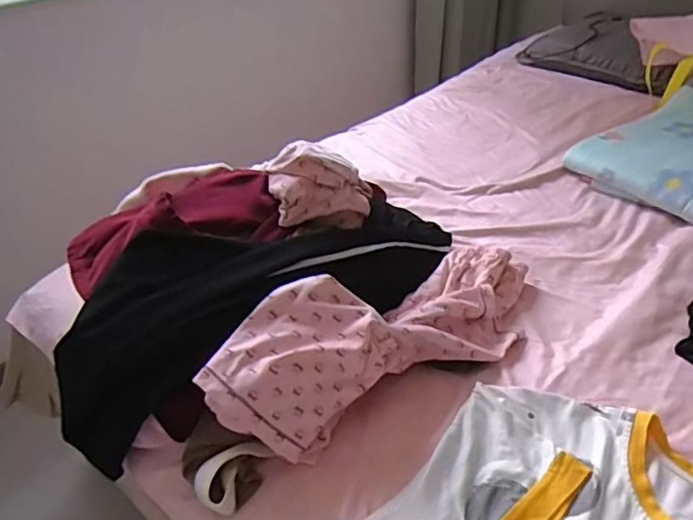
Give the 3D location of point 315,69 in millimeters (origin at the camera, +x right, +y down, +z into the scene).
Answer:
(-104, -634, 1918)

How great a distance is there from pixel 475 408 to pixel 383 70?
1.575 meters

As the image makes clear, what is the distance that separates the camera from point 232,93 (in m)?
1.826

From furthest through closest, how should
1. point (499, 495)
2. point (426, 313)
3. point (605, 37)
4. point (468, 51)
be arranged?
point (468, 51) → point (605, 37) → point (426, 313) → point (499, 495)

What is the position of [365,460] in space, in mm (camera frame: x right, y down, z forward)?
(22, 235, 675)

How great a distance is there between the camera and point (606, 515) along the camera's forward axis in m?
0.598

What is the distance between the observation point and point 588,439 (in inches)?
26.35

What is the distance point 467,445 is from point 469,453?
10mm

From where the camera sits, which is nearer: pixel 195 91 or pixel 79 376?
pixel 79 376

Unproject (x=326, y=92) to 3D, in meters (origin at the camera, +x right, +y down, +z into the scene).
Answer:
(-0.067, -0.573, 1.965)

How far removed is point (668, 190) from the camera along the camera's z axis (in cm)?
103.9

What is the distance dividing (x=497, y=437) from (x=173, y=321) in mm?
411

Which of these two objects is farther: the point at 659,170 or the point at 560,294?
the point at 659,170

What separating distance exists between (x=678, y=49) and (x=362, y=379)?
1.145m

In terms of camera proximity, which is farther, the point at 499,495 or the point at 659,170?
the point at 659,170

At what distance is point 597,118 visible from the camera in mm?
1415

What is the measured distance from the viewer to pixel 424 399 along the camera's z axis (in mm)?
732

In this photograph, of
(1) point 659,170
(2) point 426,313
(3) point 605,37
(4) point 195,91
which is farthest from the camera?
(4) point 195,91

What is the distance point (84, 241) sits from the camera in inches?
35.00

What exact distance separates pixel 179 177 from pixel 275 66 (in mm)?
1056

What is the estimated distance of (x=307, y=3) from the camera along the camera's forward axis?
1.784 metres

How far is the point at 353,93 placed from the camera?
2.013 metres

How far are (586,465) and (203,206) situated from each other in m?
0.581
